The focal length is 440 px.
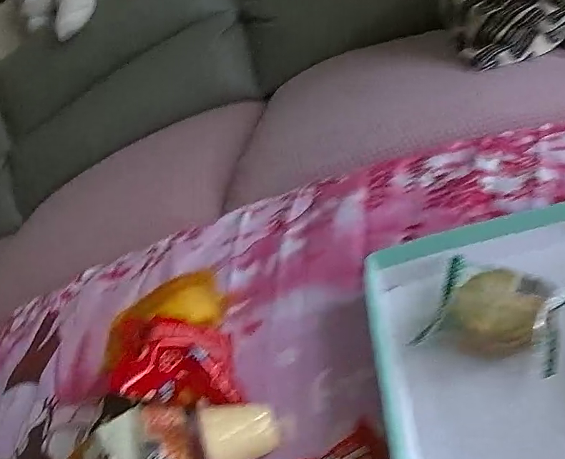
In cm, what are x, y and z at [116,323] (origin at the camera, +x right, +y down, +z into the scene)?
(-11.7, 5.8, 28.6)

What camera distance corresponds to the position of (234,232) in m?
0.42

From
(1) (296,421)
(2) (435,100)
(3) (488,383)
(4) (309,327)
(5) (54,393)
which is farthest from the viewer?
(2) (435,100)

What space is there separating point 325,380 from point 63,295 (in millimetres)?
386

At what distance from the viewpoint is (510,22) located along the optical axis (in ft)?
1.56

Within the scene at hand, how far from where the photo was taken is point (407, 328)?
23.7 centimetres

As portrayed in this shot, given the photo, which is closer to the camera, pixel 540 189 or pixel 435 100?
pixel 540 189

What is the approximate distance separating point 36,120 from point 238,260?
1.07 metres

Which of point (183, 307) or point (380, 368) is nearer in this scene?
point (380, 368)

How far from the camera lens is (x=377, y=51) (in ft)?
2.53

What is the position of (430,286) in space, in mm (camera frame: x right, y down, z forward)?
(90, 33, 256)

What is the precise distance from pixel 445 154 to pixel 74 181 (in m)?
0.91

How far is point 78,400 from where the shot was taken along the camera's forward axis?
0.32m

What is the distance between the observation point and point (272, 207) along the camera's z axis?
43.3 cm

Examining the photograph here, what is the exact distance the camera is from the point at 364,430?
7.42 inches

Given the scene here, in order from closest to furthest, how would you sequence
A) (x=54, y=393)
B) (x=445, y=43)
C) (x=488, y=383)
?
(x=488, y=383), (x=54, y=393), (x=445, y=43)

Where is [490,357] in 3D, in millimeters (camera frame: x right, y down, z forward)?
(105, 62, 199)

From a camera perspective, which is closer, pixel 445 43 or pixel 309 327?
pixel 309 327

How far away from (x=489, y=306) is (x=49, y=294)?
53.7 cm

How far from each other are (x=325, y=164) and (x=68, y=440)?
1.183 ft

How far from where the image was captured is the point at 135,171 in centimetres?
80.4

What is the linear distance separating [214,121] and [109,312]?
566mm

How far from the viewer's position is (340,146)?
0.49m
